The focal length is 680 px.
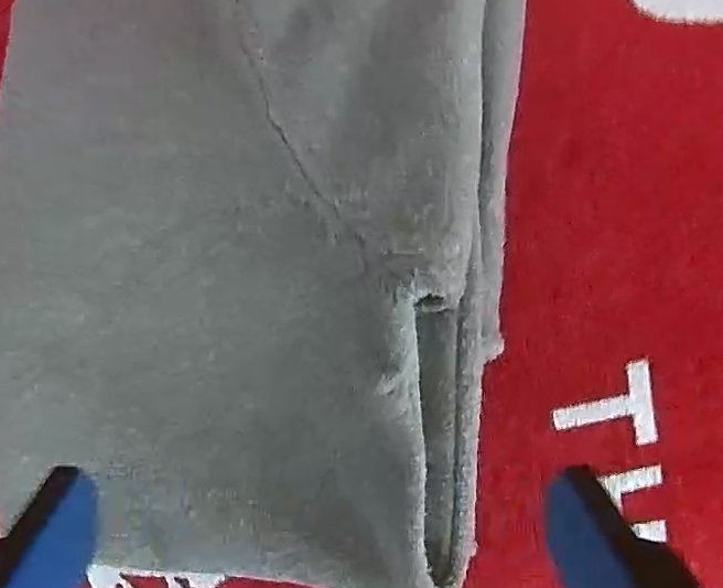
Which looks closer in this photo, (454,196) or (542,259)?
(454,196)

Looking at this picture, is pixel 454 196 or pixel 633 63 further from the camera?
pixel 633 63

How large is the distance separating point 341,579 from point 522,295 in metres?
0.123

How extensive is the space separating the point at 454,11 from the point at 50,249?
18.7 cm

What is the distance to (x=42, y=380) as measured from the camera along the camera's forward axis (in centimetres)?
25.8

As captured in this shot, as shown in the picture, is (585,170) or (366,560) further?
(585,170)

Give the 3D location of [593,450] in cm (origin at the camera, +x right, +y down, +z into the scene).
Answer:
(8.7, 5.8, 23.8)

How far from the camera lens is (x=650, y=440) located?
0.763ft

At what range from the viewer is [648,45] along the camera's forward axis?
0.831 feet

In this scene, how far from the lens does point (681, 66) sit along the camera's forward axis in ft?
0.816

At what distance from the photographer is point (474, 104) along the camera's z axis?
0.219 meters

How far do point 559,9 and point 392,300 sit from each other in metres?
0.155

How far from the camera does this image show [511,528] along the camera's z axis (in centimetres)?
24.4

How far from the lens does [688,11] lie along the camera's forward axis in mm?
251

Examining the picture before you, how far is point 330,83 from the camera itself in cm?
23.1

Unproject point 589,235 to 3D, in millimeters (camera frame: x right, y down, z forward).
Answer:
(87, -22, 248)

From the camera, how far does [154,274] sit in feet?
0.807

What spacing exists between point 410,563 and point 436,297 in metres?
0.085

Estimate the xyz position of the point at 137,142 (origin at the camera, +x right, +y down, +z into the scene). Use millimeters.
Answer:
(-89, -61, 256)

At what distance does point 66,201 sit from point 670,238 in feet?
0.799

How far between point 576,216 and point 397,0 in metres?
0.106
